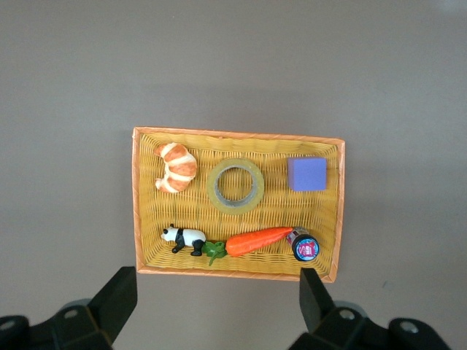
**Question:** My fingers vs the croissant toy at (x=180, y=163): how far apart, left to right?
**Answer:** Left 96 millimeters.

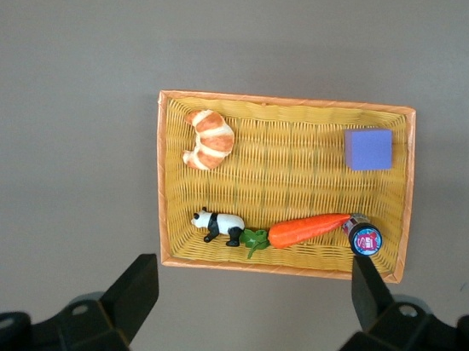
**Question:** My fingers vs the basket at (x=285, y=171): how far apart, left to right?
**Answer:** Right 26 millimeters.

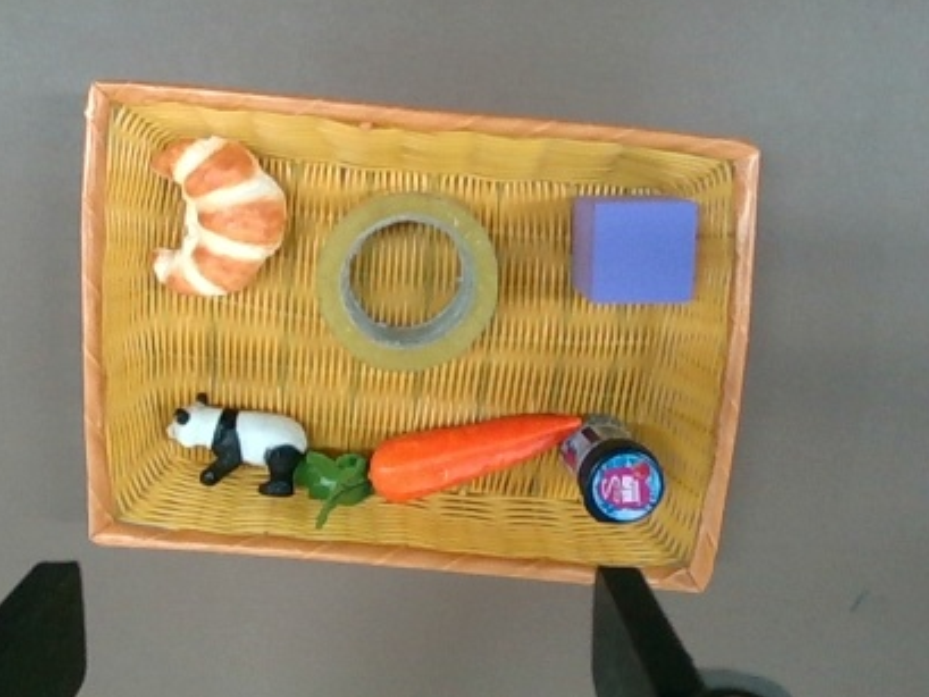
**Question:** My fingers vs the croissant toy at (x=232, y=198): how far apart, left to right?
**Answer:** Left 87 millimeters.

